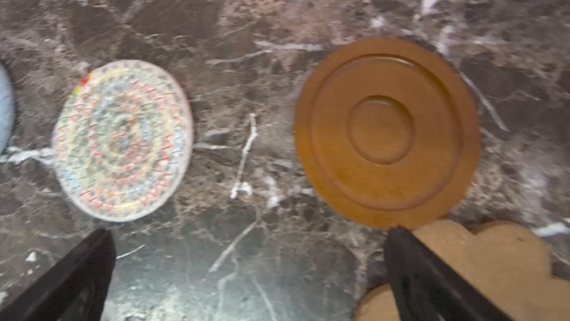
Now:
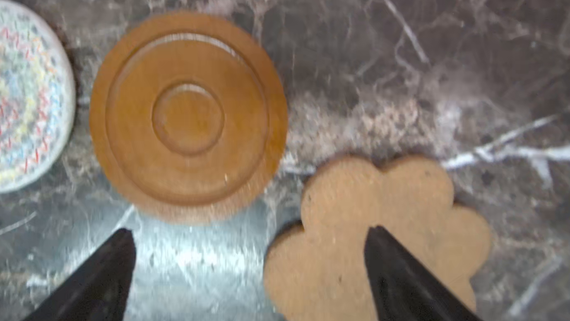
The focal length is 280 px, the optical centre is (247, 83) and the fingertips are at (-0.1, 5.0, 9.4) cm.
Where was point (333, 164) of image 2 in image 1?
[421, 222]
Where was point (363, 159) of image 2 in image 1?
[451, 220]
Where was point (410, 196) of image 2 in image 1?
[504, 261]
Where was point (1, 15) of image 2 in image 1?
[144, 74]
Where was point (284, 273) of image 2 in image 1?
out of view
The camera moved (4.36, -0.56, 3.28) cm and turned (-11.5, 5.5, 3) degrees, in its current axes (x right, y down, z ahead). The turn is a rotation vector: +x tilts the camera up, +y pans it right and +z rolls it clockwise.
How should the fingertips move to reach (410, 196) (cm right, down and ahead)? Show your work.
Same point in image 1: (504, 261)
Lens distortion: small, but non-square pixels can throw off triangulation
Depth ≈ 15.4 cm
Right of the camera ≈ 9.0 cm
Down from the camera ≈ 5.8 cm
Offset = (right, down, depth) - fingertips = (9.0, 5.8, 15.4) - (-0.1, 5.0, 9.4) = (9.1, 0.8, 6.0) cm
Would closing now pinch that exact spot? no
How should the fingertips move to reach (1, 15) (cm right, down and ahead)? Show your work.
Same point in image 1: (144, 74)
Lens distortion: small
Without the rotation = (144, 74) rotated by (11.5, -5.5, -3) degrees = (107, 22)
Shift in x = 107 - 1 = 106 px
Pixels from centre = 107 - 247 = -140 px
Depth = (focal length × move right - pixels from centre × move ahead) / shift = (280 × 4.36 - (-140) × 3.28) / 106 = (1220.8 - (-459.2)) / 106 = 1680 / 106 = 15.8 cm
Right of the camera ≈ -14.0 cm
Down from the camera ≈ -3.6 cm
Offset = (right, down, depth) - fingertips = (-14.0, -3.6, 15.8) - (-0.1, 5.0, 9.4) = (-13.9, -8.6, 6.4) cm
Would closing now pinch that exact spot? no
